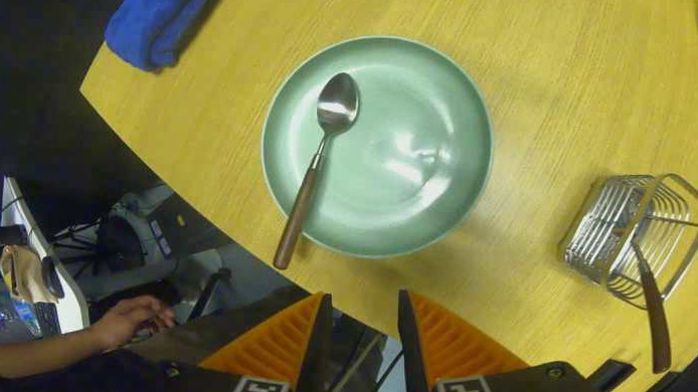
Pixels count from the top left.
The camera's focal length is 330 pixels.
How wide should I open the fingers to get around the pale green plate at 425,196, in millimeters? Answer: Somewhere near 205 millimeters.
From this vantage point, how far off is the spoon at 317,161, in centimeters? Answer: 29.0 centimeters or so.
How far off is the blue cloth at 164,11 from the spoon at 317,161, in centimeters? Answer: My estimate is 28.3 centimeters.
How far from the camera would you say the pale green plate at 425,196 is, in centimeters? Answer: About 28.3 centimeters.
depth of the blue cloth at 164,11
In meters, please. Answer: Around 0.287 meters.
